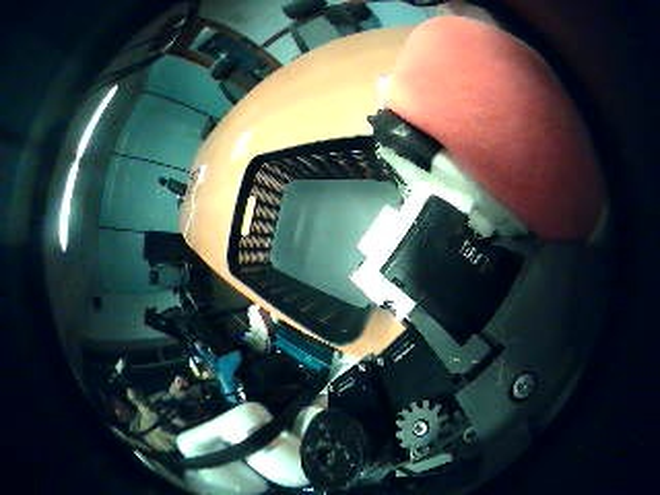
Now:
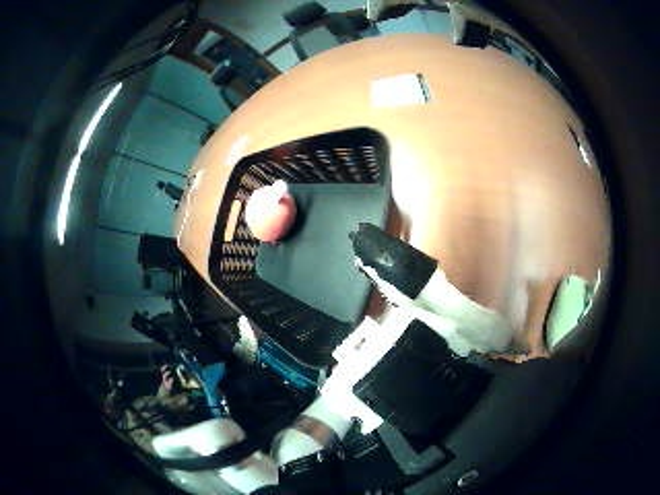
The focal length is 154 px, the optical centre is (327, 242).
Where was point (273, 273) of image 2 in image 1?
[289, 263]
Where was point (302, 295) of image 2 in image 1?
[317, 283]
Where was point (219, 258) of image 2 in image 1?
[237, 252]
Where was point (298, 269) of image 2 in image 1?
[312, 259]
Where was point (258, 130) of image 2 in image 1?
[264, 125]
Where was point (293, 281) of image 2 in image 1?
[309, 269]
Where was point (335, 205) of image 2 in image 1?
[346, 199]
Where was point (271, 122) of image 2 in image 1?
[277, 117]
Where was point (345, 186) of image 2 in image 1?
[355, 182]
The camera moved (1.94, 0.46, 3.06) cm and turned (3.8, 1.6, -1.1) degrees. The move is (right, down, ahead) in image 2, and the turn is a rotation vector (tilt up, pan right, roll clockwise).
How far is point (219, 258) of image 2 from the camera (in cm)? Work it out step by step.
Same point in image 1: (237, 252)
Lens distortion: too large to triangulate
Depth ≈ 33.8 cm
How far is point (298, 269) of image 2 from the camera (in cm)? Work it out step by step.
Same point in image 1: (312, 259)
Lens distortion: small
With the camera's turn undone = (312, 259) rotated by (-3.8, -1.6, 1.1) degrees = (307, 269)
Disparity in x = 307 - 298 = 9 px, too small to triangulate
Depth ≈ 34.4 cm
